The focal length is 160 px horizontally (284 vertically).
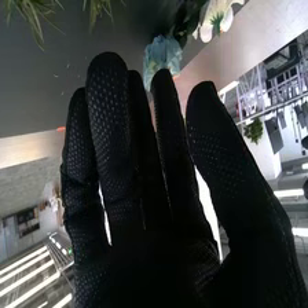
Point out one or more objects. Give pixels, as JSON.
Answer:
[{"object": "blue flower", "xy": [162, 58]}, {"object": "white flower", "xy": [217, 19]}]

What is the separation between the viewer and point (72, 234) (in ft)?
0.29
